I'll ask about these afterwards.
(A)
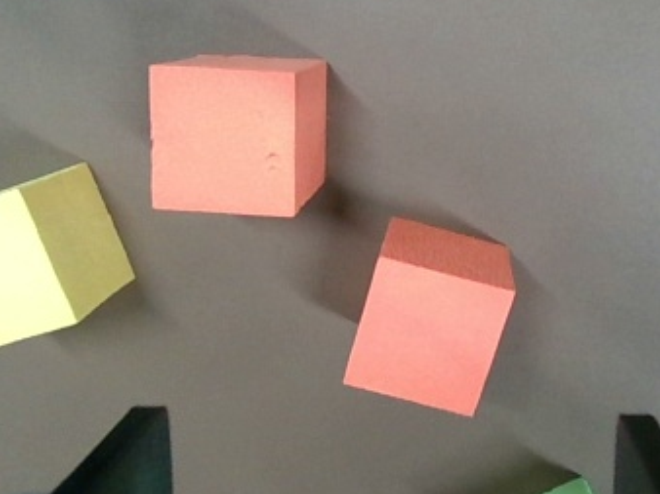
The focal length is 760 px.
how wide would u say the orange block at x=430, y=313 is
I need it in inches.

2.4 inches

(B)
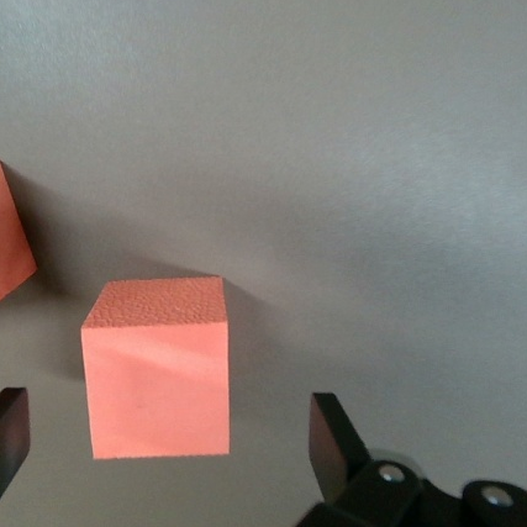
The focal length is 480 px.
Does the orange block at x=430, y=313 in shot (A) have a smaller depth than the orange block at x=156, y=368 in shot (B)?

no

